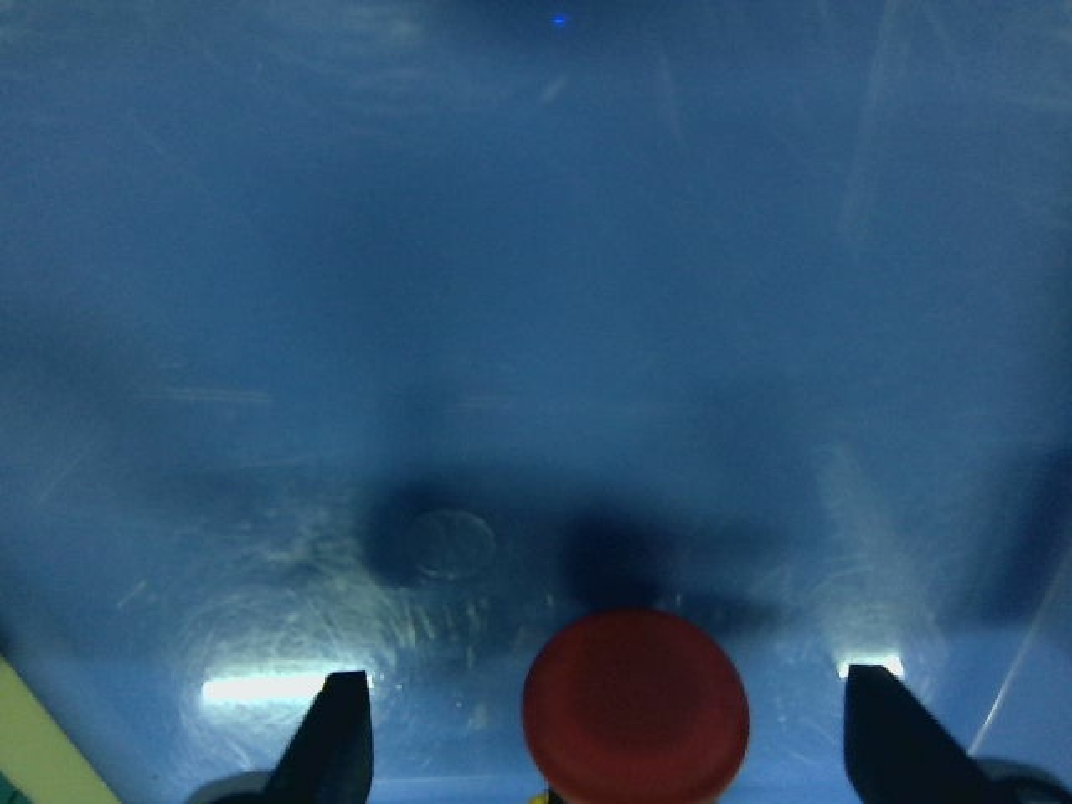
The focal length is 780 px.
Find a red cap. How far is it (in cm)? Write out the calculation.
Position in the image: (633, 711)
Edges: (523, 706), (746, 706)
Size in the image = 746 − 523 = 223 px
Actual size ≈ 3.8 cm
Depth = focal length × actual size / size in the image = 780 × 3.8 / 223 = 13.3 cm
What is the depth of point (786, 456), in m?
0.131
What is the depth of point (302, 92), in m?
0.098
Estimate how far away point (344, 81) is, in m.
0.097
